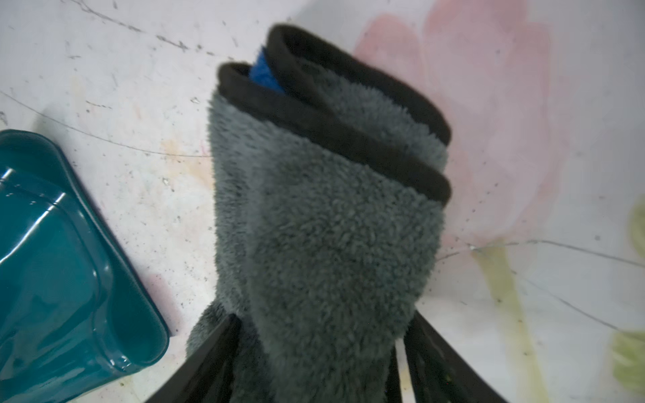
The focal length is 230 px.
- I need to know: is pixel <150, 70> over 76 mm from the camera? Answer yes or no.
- Yes
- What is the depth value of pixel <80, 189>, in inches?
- Approximately 6.3 in.
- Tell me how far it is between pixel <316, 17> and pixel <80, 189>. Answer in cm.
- Roughly 19.1 cm in a straight line.
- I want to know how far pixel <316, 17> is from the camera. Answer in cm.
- Estimated at 9.8 cm.
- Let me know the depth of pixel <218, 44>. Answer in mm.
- Roughly 112 mm.
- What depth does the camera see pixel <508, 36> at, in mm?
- Roughly 83 mm.
